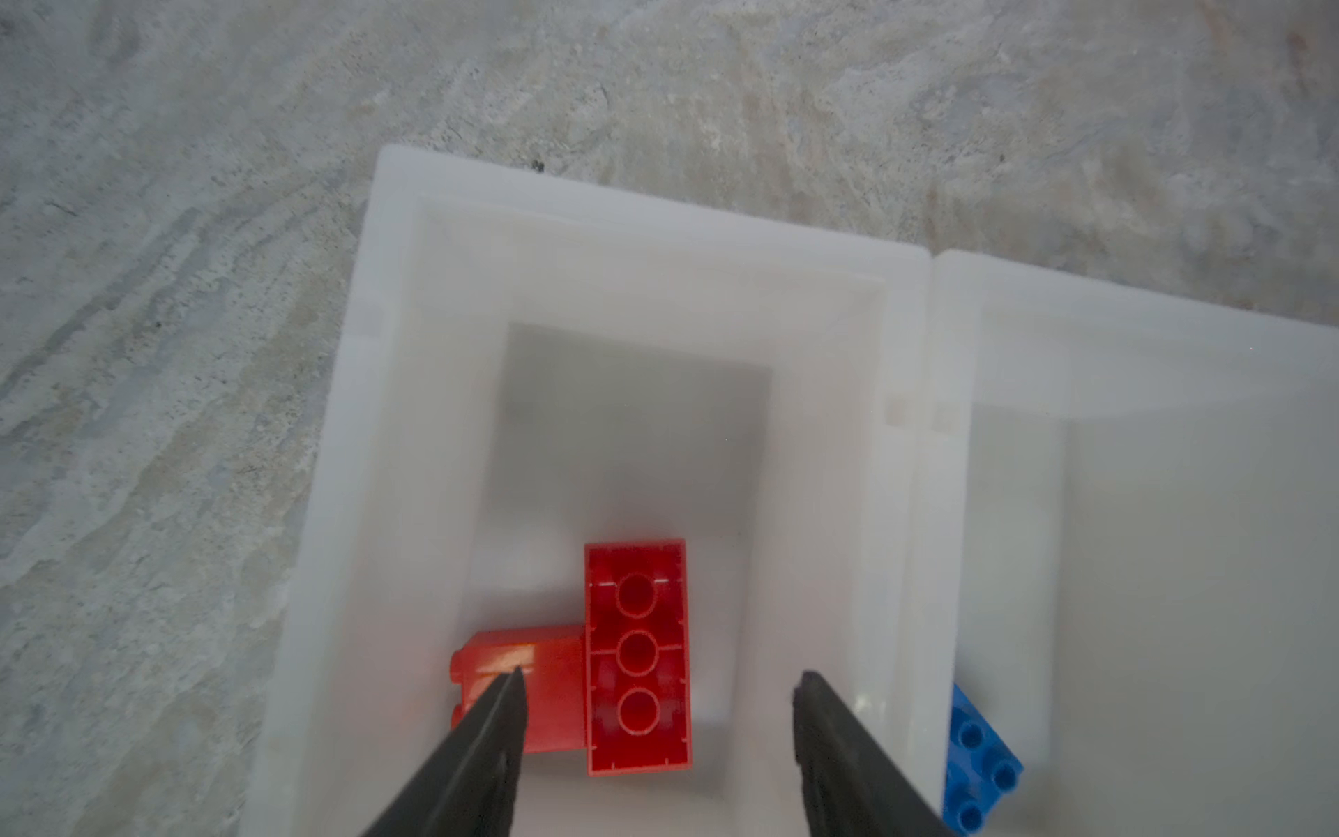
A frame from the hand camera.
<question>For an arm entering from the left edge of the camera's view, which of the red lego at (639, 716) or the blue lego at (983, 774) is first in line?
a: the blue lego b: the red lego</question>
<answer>b</answer>
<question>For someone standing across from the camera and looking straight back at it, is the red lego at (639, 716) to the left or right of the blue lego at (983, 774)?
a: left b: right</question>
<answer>b</answer>
